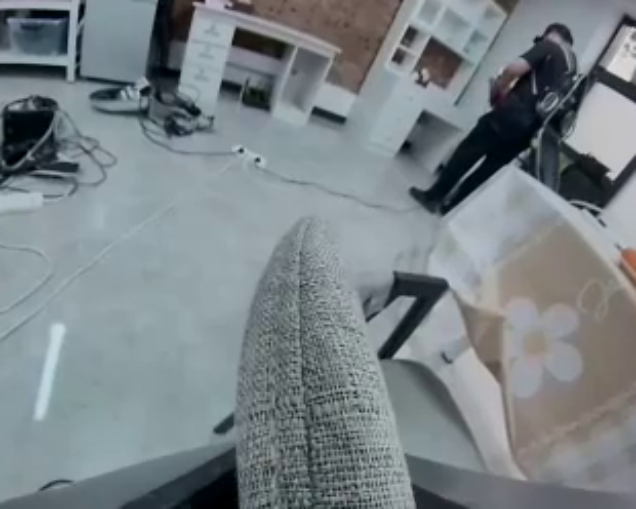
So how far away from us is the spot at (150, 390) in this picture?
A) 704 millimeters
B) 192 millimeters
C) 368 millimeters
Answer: A
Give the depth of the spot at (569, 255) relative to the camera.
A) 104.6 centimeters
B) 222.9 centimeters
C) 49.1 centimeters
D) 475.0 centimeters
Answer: C
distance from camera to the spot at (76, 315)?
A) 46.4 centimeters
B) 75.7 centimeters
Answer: B
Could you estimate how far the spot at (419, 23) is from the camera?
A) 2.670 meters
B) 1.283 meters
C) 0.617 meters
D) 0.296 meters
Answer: A
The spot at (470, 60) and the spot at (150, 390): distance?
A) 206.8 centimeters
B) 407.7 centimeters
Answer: B
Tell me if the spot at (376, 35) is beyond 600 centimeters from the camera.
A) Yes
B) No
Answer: B
